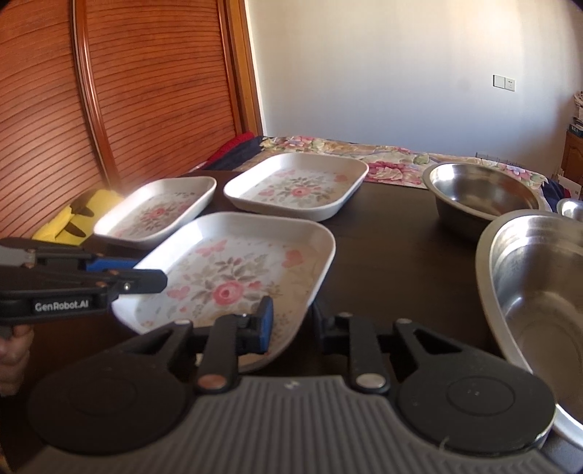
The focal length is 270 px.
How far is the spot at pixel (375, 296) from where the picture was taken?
about 0.168 m
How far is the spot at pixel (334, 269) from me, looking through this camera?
about 0.194 m
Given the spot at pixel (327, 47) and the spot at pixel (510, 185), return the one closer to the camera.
the spot at pixel (510, 185)
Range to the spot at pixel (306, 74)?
about 1.821 m
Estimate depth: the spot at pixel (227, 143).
about 1.163 m
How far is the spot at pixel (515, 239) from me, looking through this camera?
about 0.130 m
